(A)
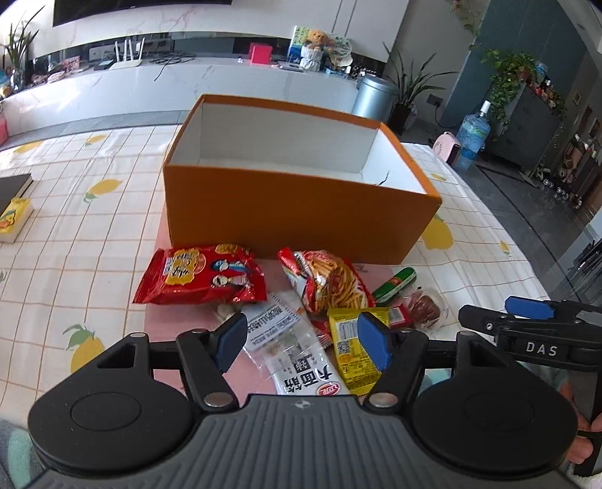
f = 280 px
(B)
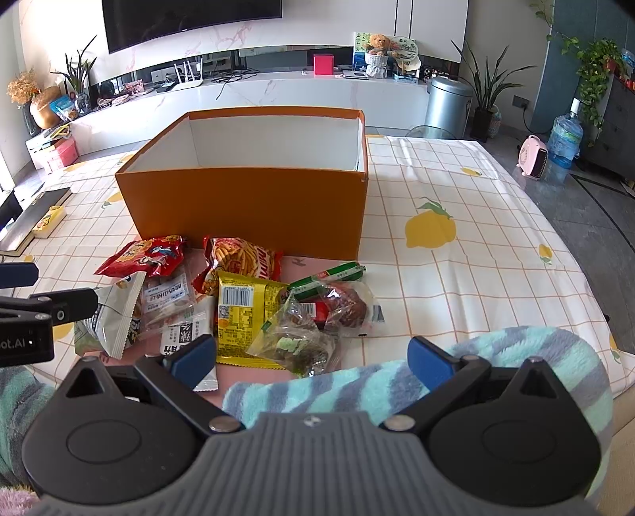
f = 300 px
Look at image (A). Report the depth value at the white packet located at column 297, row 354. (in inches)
About 9.7in.
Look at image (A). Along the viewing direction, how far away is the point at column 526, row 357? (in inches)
About 4.9in.
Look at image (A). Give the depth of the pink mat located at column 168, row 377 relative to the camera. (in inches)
About 7.8in.
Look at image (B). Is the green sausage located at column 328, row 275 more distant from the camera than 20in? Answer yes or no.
No.
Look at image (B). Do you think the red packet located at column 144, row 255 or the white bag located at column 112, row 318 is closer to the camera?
The white bag.
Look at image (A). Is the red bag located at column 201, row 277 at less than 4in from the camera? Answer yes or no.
No.
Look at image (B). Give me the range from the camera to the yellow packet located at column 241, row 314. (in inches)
About 10.4in.
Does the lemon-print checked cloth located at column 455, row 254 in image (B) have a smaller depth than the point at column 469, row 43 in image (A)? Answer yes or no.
Yes.
